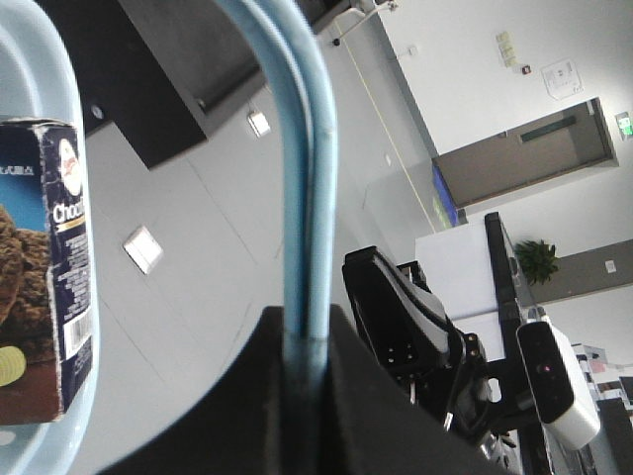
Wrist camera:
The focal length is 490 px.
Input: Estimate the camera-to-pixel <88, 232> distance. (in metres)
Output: about 0.23 m
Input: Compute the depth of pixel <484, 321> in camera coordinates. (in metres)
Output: about 2.20 m
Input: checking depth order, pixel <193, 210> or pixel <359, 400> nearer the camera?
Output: pixel <359, 400>
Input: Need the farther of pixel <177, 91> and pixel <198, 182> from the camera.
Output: pixel <198, 182>
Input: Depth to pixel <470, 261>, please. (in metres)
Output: about 2.67 m
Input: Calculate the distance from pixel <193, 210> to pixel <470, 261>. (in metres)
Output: about 1.59 m
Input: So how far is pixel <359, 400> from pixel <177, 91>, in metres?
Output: about 0.54 m
